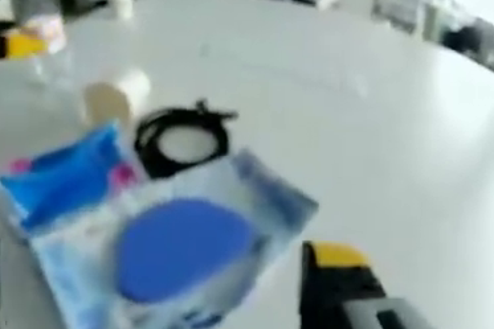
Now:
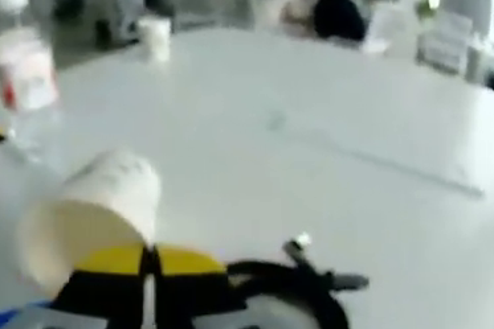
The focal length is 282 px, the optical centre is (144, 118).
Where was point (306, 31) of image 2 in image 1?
out of view
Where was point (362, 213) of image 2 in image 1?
[250, 96]
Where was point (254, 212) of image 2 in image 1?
[183, 96]
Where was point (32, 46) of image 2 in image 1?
[50, 17]
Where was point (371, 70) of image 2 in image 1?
[297, 16]
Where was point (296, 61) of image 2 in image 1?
[230, 13]
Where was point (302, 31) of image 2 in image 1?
out of view
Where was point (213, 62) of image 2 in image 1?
[165, 18]
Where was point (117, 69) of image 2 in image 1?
[93, 28]
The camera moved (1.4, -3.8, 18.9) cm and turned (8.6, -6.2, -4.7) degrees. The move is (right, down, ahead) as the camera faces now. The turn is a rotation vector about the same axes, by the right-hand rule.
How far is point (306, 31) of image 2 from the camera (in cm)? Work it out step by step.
Same point in image 1: out of view, so can't triangulate
Depth ~ 182.1 cm
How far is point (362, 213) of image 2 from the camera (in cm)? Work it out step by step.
Same point in image 1: (250, 96)
Lens distortion: too large to triangulate
Depth ~ 16.6 cm
